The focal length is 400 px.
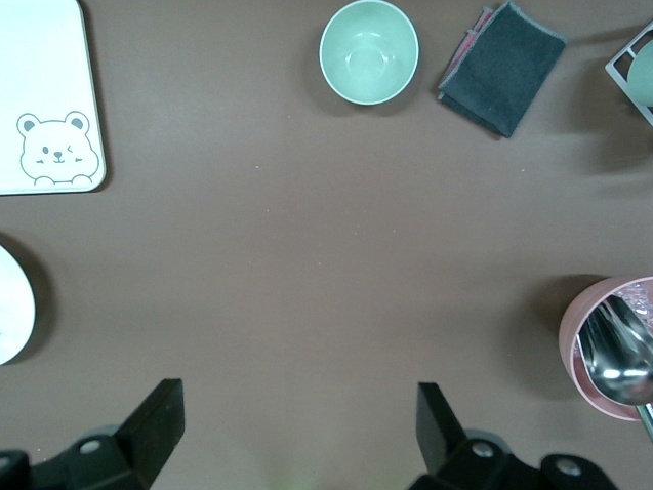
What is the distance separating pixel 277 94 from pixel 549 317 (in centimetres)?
51.2

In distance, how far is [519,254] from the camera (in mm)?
571

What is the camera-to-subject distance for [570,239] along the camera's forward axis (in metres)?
0.564

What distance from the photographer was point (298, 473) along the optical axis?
0.652m

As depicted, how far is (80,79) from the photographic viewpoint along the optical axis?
0.550 m

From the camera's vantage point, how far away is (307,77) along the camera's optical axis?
1.770 ft

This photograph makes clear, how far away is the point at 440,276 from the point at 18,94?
0.652 m

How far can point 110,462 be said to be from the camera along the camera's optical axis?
0.099 m

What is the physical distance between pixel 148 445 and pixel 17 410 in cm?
73.2

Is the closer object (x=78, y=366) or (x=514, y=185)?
(x=514, y=185)

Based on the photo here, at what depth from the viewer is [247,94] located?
1.794ft

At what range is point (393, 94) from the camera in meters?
0.506

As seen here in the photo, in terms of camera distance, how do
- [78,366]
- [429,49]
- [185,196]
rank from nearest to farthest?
[429,49]
[185,196]
[78,366]

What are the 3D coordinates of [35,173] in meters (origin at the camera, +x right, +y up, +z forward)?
(-0.423, 0.104, 0.575)

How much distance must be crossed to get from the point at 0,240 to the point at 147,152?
10.69 inches

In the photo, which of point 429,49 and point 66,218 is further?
point 66,218

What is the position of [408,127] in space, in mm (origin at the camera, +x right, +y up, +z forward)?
(113, 162, 545)

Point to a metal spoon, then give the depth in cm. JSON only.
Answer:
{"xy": [619, 352], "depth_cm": 53.5}
